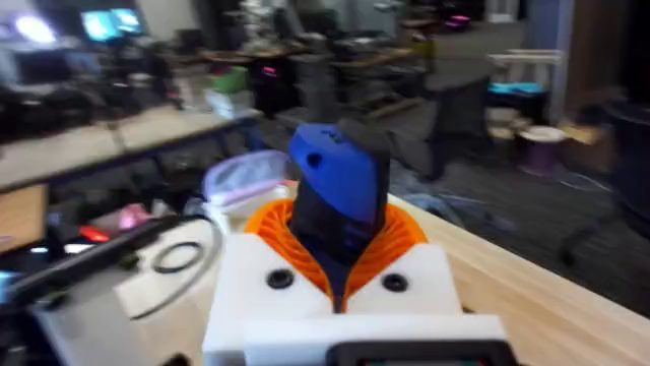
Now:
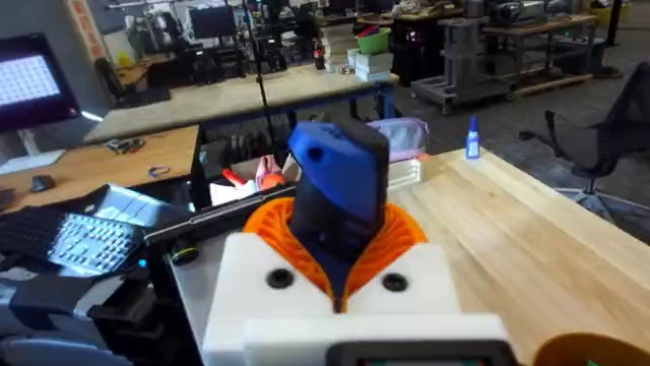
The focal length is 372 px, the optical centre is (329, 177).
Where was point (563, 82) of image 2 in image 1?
[402, 105]
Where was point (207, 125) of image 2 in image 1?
[56, 181]
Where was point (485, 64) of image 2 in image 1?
[338, 94]
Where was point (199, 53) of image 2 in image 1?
[31, 103]
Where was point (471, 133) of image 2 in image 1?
hidden
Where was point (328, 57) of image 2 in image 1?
[186, 97]
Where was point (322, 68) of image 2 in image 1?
[181, 109]
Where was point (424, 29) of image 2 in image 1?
[276, 65]
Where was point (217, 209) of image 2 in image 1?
[86, 252]
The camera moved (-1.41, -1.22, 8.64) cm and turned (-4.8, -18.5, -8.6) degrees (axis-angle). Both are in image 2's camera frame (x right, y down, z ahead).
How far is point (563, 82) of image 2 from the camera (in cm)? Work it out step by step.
In image 1: (402, 105)
Lens distortion: small
With the camera's turn undone = (402, 105) rotated by (4.8, 18.5, 8.6) degrees = (558, 83)
Disparity in x = 558 − 563 = -5 px, too small to triangulate
Depth by eye ≈ 412.3 cm
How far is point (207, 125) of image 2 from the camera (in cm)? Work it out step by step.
In image 1: (56, 181)
Lens distortion: small
With the camera's turn undone = (56, 181) rotated by (4.8, 18.5, 8.6) degrees = (213, 125)
Disparity in x = 213 − 207 = 6 px, too small to triangulate
Depth by eye ≈ 203.5 cm
